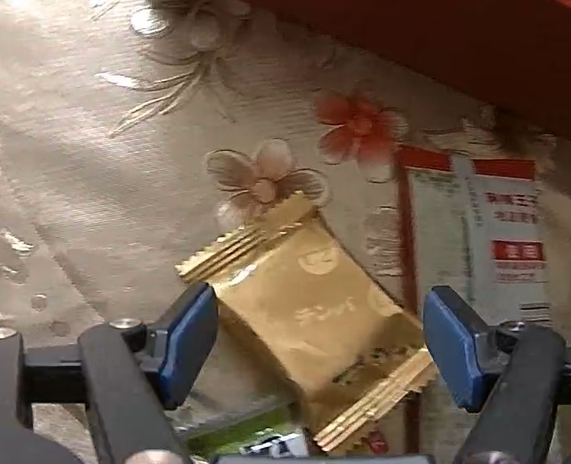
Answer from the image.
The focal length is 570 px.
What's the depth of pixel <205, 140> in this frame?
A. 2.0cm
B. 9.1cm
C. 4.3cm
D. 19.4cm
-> D
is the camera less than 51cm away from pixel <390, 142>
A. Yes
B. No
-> A
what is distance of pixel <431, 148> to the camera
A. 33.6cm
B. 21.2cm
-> B
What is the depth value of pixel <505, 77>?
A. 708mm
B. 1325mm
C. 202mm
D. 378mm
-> C
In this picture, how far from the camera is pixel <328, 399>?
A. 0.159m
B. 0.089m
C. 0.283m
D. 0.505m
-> A
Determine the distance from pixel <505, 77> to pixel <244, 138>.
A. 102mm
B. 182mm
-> A
